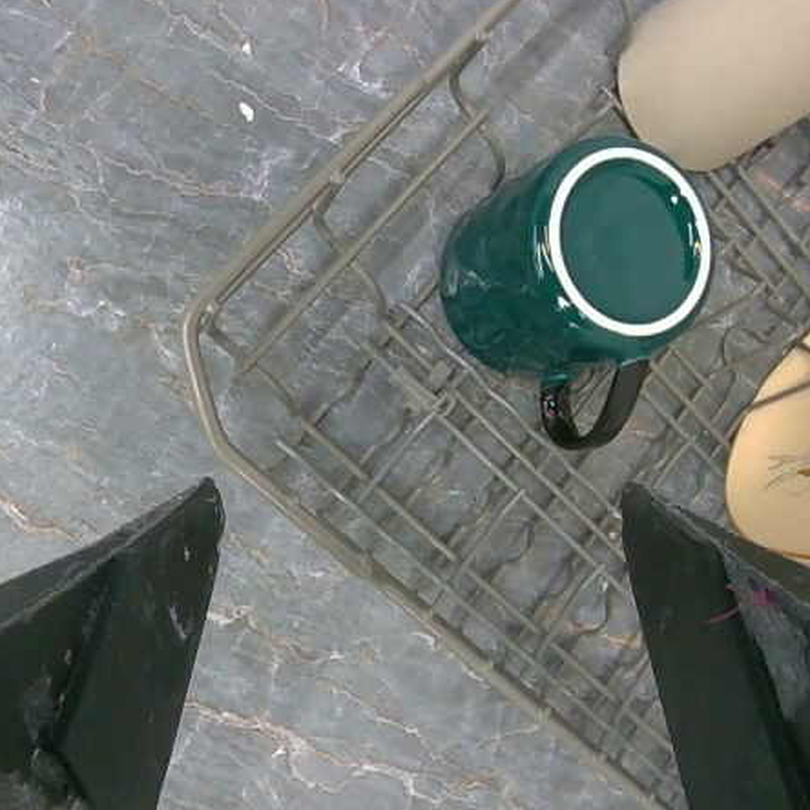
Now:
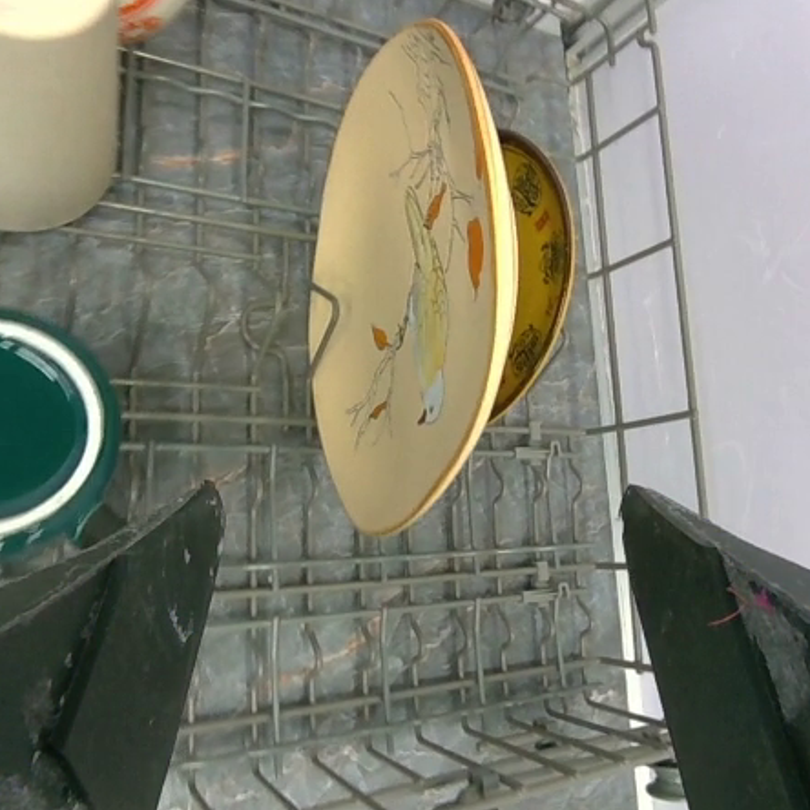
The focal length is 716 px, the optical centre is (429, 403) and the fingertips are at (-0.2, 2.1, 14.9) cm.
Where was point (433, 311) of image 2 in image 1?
out of view
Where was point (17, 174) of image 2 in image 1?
[720, 107]
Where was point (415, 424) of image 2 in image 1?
out of view
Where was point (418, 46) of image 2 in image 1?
out of view
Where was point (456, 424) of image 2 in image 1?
out of view
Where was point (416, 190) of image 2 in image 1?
out of view
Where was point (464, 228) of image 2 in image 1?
out of view
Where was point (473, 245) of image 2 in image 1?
out of view
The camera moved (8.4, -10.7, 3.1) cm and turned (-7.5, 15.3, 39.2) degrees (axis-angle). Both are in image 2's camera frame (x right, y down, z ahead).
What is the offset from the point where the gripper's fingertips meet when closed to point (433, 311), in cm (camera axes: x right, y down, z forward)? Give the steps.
Match in image 1: out of view, so can't triangulate
Depth by eye ≈ 28.6 cm
Right of the camera = (x − centre x) × depth ÷ focal length = (433 − 429) × 28.6 ÷ 716 = 0.2 cm
Down from the camera = (y − centre y) × depth ÷ focal length = (311 − 403) × 28.6 ÷ 716 = -3.7 cm
From the fingertips = (right, down, depth) − fingertips = (0.2, -3.7, 28.6) − (-0.2, 2.1, 14.9) = (0.4, -5.8, 13.7) cm
Between the fingers? no
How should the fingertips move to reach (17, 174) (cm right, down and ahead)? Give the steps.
Match in image 1: (720, 107)
Lens distortion: small
Without the rotation = (720, 107) rotated by (7.5, -15.3, -39.2) degrees = (253, -54)
Disparity in x = 253 − 17 = 236 px
Pixels from centre = 253 − 429 = -176 px
Depth = (focal length × move right − pixels from centre × move ahead) ÷ disparity = (716 × 8.4 − (-176) × 3.1) ÷ 236 = (6014.4 − (-545.6)) ÷ 236 = 6560 ÷ 236 = 27.8 cm
Right of the camera ≈ -16.2 cm
Down from the camera ≈ -9.0 cm
From the fingertips = (right, down, depth) − fingertips = (-16.2, -9.0, 27.8) − (-0.2, 2.1, 14.9) = (-16.0, -11.1, 12.9) cm
Between the fingers? no
